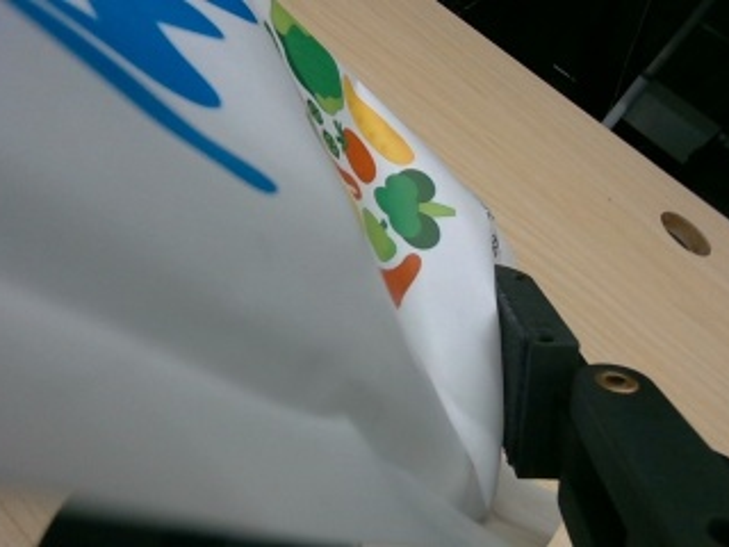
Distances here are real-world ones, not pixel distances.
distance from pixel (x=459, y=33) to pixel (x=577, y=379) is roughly 20 inches
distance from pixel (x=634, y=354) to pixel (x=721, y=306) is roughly 5 inches
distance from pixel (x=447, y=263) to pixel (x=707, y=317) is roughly 13 inches
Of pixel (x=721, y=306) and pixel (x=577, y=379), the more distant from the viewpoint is pixel (x=721, y=306).
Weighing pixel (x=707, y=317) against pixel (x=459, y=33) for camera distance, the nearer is pixel (x=707, y=317).
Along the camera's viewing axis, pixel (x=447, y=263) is 4 inches out.
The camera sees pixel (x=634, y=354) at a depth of 11 inches.
